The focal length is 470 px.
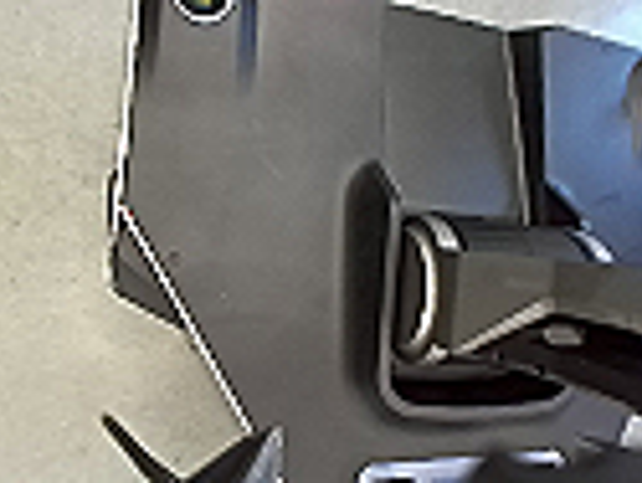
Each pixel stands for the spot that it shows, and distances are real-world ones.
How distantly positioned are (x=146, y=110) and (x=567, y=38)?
1.524ft

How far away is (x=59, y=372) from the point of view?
672 millimetres

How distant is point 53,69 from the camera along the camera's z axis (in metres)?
0.654

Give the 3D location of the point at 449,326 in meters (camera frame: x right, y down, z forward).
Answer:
(0.094, 0.062, 0.337)

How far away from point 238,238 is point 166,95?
13.5 cm

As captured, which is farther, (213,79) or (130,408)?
(130,408)

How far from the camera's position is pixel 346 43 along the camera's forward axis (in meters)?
0.444

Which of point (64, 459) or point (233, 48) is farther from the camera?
point (64, 459)

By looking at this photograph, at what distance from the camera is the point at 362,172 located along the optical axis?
0.426 meters

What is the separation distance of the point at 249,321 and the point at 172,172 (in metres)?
0.139

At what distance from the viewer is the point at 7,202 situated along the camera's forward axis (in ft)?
2.146

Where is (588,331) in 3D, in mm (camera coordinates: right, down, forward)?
(162, 54, 274)

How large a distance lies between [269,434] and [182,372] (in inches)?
24.69

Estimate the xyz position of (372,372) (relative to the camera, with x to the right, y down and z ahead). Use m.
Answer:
(0.044, 0.112, 0.397)

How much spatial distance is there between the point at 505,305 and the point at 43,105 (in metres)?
0.654

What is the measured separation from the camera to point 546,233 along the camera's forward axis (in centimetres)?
39.2

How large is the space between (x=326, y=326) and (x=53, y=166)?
1.604 feet

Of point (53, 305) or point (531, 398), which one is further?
point (53, 305)

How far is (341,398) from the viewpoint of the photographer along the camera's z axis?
39.8cm

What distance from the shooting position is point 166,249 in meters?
0.382

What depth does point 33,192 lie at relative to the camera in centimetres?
66.0

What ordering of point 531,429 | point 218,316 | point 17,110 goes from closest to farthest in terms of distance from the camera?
point 218,316, point 531,429, point 17,110

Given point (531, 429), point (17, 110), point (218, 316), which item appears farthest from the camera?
point (17, 110)
